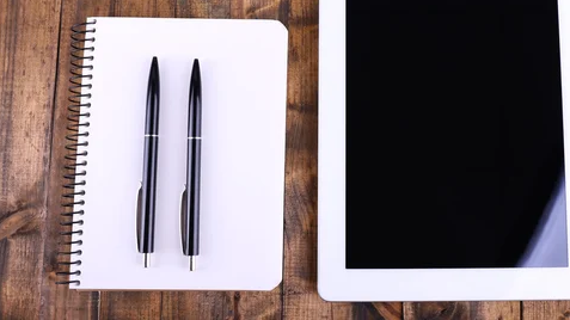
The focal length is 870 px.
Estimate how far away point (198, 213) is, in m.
0.604
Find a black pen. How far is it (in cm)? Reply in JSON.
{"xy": [192, 170], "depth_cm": 60.3}
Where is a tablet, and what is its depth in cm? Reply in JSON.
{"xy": [452, 125], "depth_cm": 61.2}
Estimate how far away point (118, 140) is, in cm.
61.4
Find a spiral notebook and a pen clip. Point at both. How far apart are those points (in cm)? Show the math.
Spiral notebook: at (224, 152), depth ≈ 61.5 cm
Pen clip: at (183, 217), depth ≈ 60.1 cm
Offset in the image plane ≈ 5.1 cm
Depth offset = 61.5 - 60.1 = 1.4 cm
Straight-line distance = √(offset in the image plane² + depth offset²) = √(5.1² + 1.4²) = 5.3 cm
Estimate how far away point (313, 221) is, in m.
0.622
